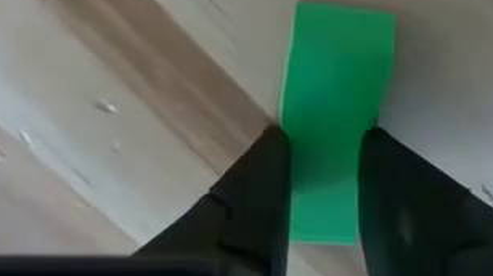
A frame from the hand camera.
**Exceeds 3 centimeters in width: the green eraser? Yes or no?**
no

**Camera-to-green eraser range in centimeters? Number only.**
9.7

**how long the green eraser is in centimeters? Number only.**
4.9

